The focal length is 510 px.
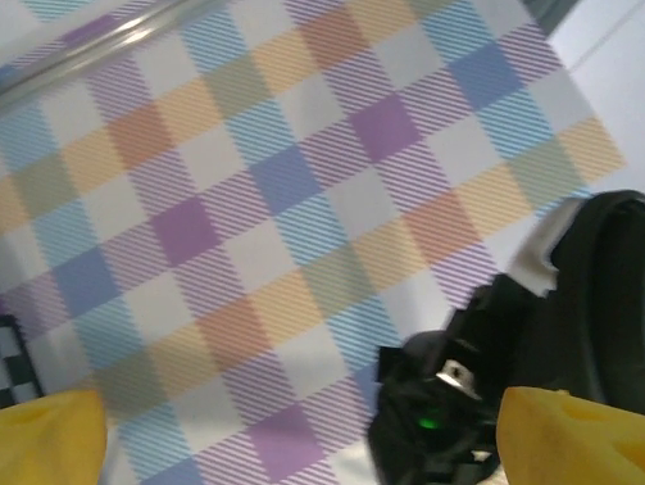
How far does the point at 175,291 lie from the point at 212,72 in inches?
14.17

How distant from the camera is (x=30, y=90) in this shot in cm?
78.5

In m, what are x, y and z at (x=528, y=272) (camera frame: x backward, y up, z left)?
(-0.286, -0.017, -0.114)

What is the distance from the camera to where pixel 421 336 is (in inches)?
14.07

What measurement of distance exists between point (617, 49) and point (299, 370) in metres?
2.079

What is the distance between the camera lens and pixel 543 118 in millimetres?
775

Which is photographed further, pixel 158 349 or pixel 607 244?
pixel 158 349

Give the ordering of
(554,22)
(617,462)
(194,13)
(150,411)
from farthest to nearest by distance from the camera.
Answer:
1. (554,22)
2. (194,13)
3. (150,411)
4. (617,462)

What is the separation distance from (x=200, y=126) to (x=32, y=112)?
0.948 ft

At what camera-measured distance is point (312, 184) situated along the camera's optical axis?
0.783m

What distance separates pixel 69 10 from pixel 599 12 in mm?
2113

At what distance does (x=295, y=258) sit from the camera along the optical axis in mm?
772

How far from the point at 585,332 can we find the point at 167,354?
667 millimetres

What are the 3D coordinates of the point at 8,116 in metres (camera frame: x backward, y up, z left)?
(-0.804, 0.211, 0.526)

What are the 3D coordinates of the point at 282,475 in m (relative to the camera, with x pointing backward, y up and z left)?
(-0.740, -0.339, 0.058)

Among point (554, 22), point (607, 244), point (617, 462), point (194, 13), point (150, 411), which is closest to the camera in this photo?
point (617, 462)

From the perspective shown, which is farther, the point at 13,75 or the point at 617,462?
the point at 13,75

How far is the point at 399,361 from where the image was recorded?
1.174ft

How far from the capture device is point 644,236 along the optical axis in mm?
202

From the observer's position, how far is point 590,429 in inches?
2.95

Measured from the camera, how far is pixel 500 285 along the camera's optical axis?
10.64 inches

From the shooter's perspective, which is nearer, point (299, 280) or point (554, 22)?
point (299, 280)

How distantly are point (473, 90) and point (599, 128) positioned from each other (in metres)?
0.193
